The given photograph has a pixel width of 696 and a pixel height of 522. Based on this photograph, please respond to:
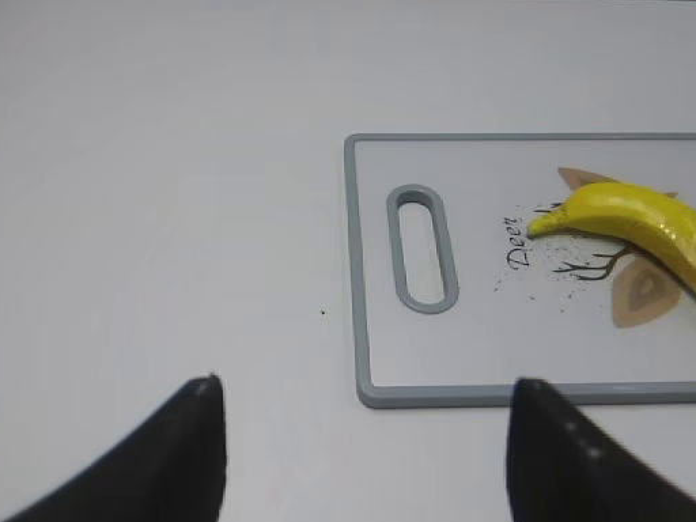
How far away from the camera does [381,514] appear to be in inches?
13.26

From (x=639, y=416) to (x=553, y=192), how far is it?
0.173 metres

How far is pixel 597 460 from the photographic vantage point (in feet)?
0.292

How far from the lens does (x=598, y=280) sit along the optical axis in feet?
1.403

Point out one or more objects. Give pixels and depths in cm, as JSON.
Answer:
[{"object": "cutting board", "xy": [366, 352], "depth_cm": 39.2}]

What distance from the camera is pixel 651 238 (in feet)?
1.400

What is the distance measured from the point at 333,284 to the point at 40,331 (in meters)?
0.178

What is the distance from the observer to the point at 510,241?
1.474 feet

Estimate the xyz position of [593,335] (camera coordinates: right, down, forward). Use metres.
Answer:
(0.148, 0.045, 0.402)

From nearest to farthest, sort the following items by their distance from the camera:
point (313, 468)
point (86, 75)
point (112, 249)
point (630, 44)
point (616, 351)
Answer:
1. point (313, 468)
2. point (616, 351)
3. point (112, 249)
4. point (86, 75)
5. point (630, 44)

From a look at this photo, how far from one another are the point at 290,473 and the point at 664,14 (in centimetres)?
56.5

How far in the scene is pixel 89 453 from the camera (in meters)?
0.355

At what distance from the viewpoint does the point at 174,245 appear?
0.447m

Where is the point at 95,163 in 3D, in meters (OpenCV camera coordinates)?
(-0.186, -0.072, 0.495)

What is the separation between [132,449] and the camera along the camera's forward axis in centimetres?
9.2

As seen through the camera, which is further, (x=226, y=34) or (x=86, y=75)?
(x=226, y=34)

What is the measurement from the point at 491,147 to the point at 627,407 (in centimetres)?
22.1
